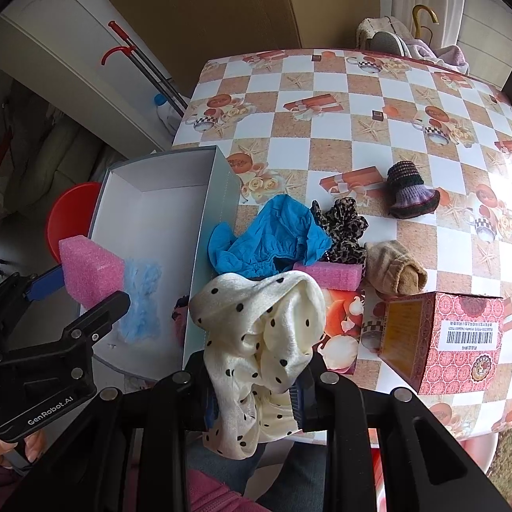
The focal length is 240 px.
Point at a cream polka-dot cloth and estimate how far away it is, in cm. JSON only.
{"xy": [264, 327], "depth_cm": 9.1}
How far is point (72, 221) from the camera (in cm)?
60.8
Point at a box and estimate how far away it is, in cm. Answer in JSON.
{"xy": [441, 340], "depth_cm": 13.0}
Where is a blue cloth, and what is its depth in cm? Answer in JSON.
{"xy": [283, 235], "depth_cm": 26.5}
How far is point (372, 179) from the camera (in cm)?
30.7
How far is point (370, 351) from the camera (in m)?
0.276
